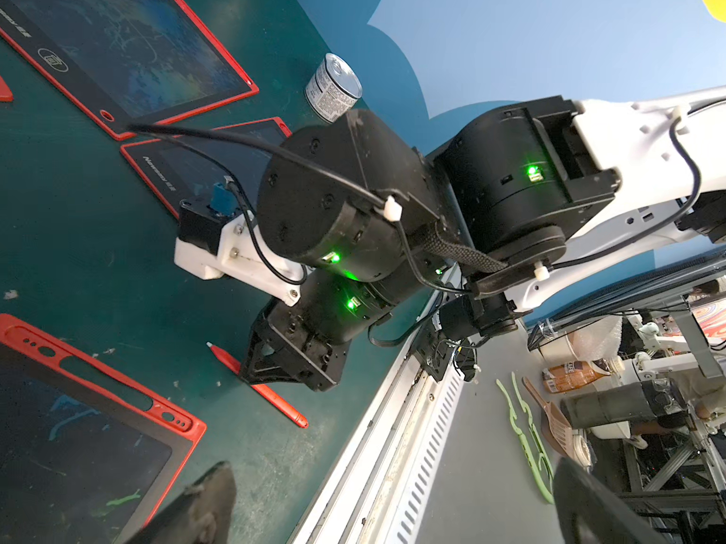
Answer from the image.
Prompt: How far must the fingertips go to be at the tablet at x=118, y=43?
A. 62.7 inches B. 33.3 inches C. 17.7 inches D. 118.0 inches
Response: C

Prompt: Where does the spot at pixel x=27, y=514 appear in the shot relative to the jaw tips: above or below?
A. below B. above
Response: A

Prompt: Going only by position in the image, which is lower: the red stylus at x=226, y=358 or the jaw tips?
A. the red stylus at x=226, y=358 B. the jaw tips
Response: B

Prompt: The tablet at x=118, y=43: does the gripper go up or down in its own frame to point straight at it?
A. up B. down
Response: A

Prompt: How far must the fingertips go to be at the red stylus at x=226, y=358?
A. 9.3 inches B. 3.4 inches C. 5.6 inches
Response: A

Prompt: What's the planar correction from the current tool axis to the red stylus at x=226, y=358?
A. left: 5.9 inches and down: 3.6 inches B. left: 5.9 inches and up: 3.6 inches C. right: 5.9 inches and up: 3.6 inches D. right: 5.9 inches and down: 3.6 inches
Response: A

